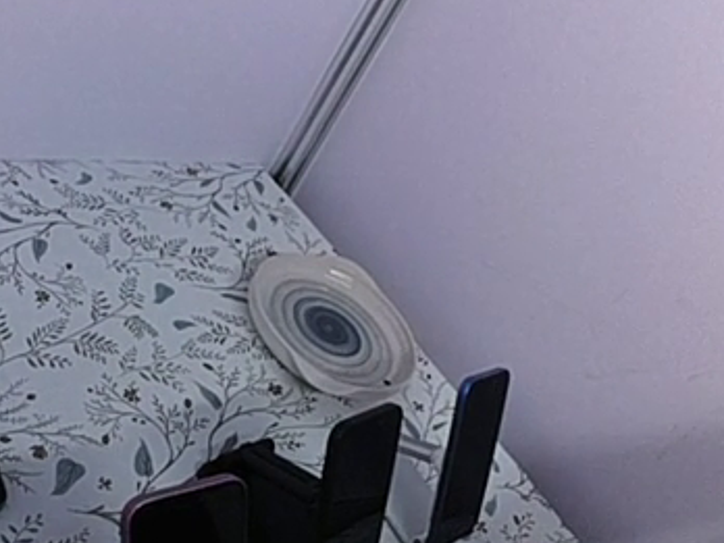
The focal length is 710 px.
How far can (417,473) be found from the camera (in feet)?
2.05

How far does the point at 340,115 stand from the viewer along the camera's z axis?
90.1 centimetres

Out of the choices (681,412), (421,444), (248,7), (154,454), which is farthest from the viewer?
(248,7)

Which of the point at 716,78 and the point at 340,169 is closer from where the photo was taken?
the point at 716,78

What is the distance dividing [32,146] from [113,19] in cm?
15.5

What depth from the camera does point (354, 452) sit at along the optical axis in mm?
426

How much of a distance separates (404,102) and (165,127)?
0.938 ft

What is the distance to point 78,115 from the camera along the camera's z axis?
26.08 inches

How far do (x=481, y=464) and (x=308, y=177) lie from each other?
50.7 centimetres

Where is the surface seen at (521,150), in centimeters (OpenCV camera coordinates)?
(17.4, -12.9, 75.3)

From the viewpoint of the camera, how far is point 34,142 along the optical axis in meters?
0.65

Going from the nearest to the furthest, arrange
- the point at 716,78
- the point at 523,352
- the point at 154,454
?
the point at 154,454, the point at 716,78, the point at 523,352

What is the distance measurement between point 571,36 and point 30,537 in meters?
0.67

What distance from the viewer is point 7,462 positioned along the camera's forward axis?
0.41 meters

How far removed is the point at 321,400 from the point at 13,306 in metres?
0.28

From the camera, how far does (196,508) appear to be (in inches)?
12.78

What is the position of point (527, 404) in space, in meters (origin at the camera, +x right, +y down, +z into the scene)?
(0.186, 0.145, 0.768)

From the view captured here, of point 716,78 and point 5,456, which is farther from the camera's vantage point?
point 716,78

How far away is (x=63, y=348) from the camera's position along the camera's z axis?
0.51 metres

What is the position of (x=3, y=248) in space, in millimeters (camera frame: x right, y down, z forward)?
(-301, -20, 545)

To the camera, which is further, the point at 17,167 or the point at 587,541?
the point at 587,541

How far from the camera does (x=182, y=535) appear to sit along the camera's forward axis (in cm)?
31.8

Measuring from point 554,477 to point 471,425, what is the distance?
0.924ft
